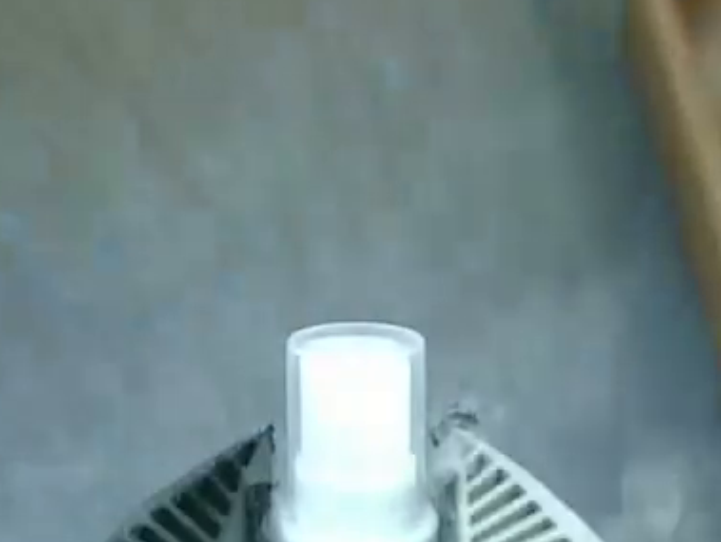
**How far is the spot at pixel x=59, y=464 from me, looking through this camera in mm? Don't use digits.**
Three hundred one millimetres.

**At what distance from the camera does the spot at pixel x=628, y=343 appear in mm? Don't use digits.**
Two hundred eighty-one millimetres.

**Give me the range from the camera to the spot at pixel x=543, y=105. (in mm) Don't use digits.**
Three hundred two millimetres.

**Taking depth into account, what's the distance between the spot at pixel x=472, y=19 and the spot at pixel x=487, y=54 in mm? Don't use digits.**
Fourteen millimetres.

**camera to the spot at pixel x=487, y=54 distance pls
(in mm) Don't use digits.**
Three hundred ten millimetres.

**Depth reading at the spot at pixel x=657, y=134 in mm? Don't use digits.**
Two hundred eighty-eight millimetres.

